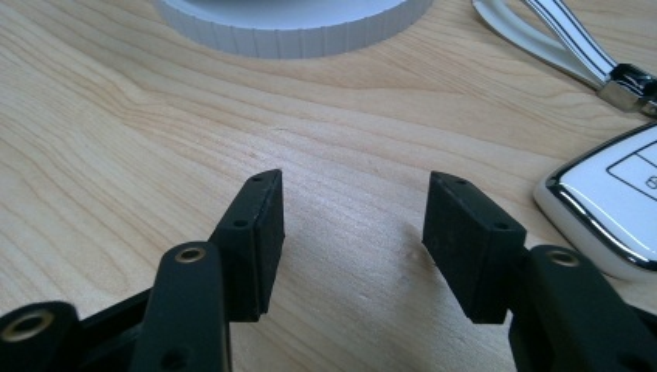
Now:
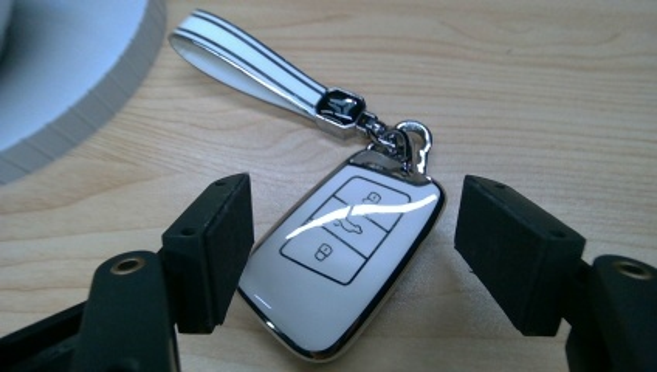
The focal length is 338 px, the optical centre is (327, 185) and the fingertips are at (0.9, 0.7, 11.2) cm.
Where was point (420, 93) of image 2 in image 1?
out of view
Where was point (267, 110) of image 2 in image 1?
[543, 69]
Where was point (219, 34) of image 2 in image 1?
out of view
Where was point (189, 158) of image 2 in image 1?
[471, 86]
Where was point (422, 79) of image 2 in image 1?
out of view
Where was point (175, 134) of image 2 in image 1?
[457, 63]
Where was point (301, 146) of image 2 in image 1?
[580, 105]
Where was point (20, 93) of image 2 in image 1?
out of view
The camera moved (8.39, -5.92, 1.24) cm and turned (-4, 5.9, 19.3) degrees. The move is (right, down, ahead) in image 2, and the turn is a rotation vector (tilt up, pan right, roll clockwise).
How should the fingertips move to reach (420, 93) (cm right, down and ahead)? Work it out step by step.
Match in image 1: out of view, so can't triangulate
Depth ~ 14.2 cm
Right of the camera = (x - centre x) * depth / focal length = (420 - 327) * 14.2 / 338 = 3.9 cm
Down from the camera = (y - centre y) * depth / focal length = (93 - 185) * 14.2 / 338 = -3.9 cm
From the fingertips = (right, down, depth) - fingertips = (3.9, -3.9, 14.2) - (0.9, 0.7, 11.2) = (3.0, -4.6, 3.0) cm
If I closed now, would that point be between the fingertips? no
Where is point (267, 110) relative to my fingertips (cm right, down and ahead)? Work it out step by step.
Match in image 1: (543, 69)
Lens distortion: small
With the camera's turn undone = (543, 69) rotated by (4, -5.9, -19.3) degrees = (451, -10)
Disparity in x = 451 - 267 = 184 px
Pixels from centre = 451 - 327 = 124 px
Depth = (focal length * move right - pixels from centre * move ahead) / disparity = (338 * 8.39 - 124 * 1.24) / 184 = (2835.82 - 153.76) / 184 = 2682.06 / 184 = 14.6 cm
Right of the camera = (x - centre x) * depth / focal length = (267 - 327) * 14.6 / 338 = -2.6 cm
Down from the camera = (y - centre y) * depth / focal length = (110 - 185) * 14.6 / 338 = -3.2 cm
From the fingertips = (right, down, depth) - fingertips = (-2.6, -3.2, 14.6) - (0.9, 0.7, 11.2) = (-3.5, -3.9, 3.4) cm
If I closed now, would that point be between the fingertips? no
